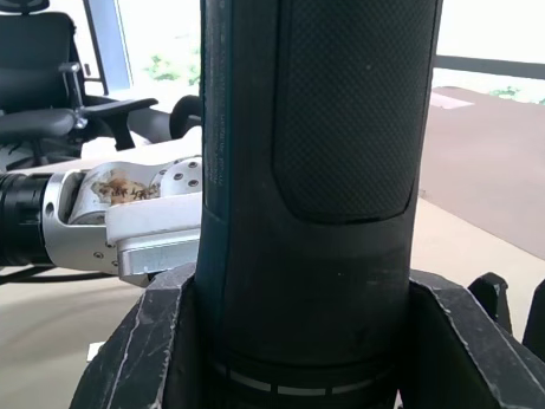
**Question:** Please tell me the depth of point <208, 57> as seen from the camera. No need to be exact.
**Answer:** It's roughly 3 inches from the lens.

**Question:** Tell me if point <381, 252> is beyond 3.9 inches from the camera. True or false?
**Answer:** False.

**Question:** Guess how far point <380, 352> is from the lens. No need to be exact.
**Answer:** It's roughly 3 inches from the lens.

**Question:** What's the distance to point <96, 299> from the camera position? No need to be exact.
**Answer:** 13 inches, roughly.

**Question:** Depth reading at point <430, 363>? No need to be exact.
**Answer:** I'd say 3 inches.

**Question:** Not the pixel distance, the real one: how far is point <140, 363> from point <208, 57>? No need to be exact.
**Answer:** ~2 inches

